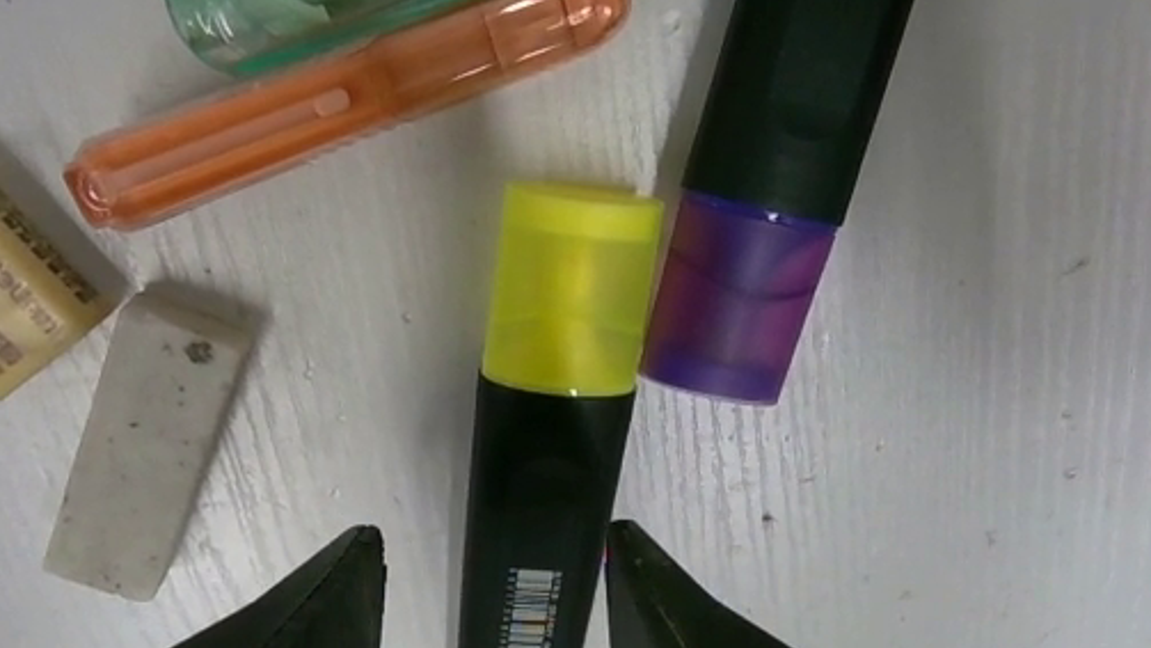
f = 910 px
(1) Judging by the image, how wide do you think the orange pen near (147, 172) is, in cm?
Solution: 1.0 centimeters.
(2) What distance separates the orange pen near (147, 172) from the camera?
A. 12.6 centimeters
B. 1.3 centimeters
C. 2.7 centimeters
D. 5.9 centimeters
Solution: A.
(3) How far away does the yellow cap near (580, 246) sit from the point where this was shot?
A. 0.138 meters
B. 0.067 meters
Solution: A.
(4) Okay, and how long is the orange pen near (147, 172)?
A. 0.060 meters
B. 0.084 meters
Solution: B.
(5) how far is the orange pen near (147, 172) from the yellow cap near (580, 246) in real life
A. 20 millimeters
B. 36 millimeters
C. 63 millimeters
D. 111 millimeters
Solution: C.
